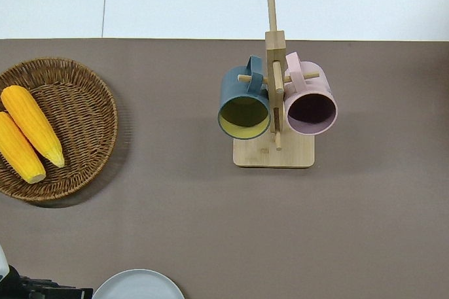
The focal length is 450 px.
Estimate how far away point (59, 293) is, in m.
0.620
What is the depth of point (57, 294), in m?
0.618
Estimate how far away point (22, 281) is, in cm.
62.8
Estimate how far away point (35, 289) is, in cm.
61.8
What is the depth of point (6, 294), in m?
0.583
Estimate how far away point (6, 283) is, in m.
0.584
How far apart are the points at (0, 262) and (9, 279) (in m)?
0.075
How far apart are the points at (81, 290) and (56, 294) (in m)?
0.063
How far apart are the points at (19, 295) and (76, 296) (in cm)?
7.0
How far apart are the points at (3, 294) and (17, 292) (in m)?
0.019
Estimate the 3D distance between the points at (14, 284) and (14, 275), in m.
0.013
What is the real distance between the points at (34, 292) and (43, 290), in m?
0.016
